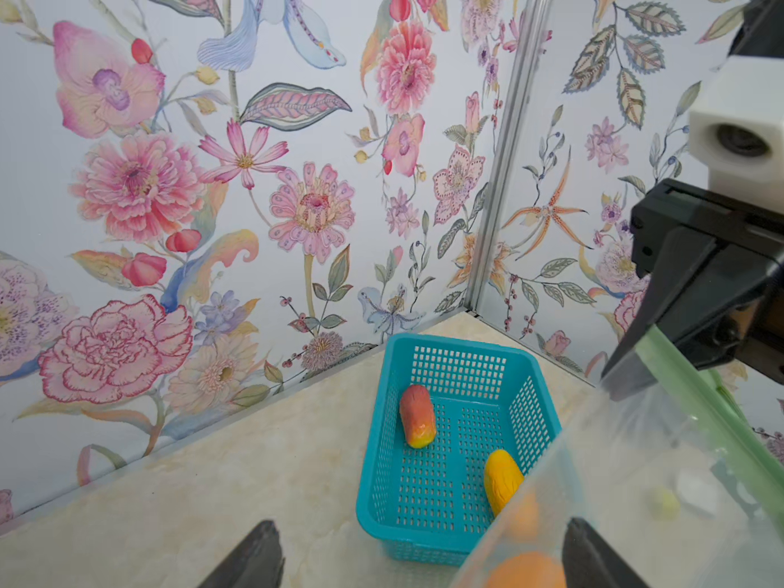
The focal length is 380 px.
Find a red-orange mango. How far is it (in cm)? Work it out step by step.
Pixel: (416, 415)
Opposite edges: (411, 384), (424, 446)
Size in pixels = √((424 − 411)² + (446 − 384)²) = 63 px
Physical size ≈ 10.3 cm
Depth = focal length × physical size / size in pixels = 380 × 10.3 / 63 = 62.1 cm
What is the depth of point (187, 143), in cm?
42.1
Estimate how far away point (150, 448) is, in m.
0.55
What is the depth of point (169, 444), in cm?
55.3
